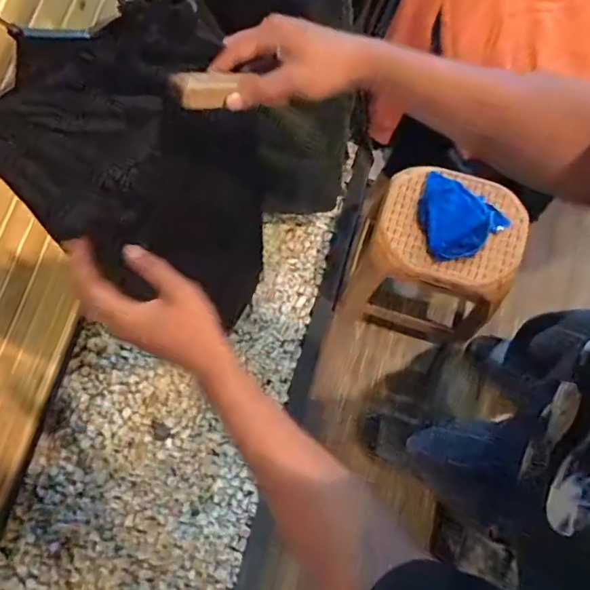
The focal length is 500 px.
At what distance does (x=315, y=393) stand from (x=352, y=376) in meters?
0.123

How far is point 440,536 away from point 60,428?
1.036 metres

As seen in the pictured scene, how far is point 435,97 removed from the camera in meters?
0.470

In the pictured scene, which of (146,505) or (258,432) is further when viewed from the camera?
(146,505)

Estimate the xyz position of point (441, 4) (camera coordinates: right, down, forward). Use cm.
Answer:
(33.8, -66.9, 116.0)

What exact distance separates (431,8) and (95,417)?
1.336 metres

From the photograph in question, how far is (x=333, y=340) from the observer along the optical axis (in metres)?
1.471

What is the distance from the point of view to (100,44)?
373 millimetres

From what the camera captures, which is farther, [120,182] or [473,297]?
[473,297]

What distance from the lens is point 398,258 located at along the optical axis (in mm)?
1072

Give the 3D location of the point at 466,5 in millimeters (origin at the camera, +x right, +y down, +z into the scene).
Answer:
(393, -665, 1155)

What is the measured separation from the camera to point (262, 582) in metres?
1.365

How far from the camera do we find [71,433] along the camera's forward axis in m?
1.360

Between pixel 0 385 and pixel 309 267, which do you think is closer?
pixel 0 385

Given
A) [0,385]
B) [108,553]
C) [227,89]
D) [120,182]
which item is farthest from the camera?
[108,553]

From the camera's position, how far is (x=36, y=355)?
1185 mm

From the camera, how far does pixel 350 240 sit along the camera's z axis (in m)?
1.513

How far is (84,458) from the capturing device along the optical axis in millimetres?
1351

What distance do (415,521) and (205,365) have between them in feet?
3.457

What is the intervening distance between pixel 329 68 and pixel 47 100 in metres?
0.243

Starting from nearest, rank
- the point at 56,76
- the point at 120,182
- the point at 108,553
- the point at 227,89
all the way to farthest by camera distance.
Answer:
the point at 56,76 < the point at 227,89 < the point at 120,182 < the point at 108,553

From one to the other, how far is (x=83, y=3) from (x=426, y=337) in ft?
3.856

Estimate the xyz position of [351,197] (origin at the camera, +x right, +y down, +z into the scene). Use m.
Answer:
(0.174, -0.298, 1.545)
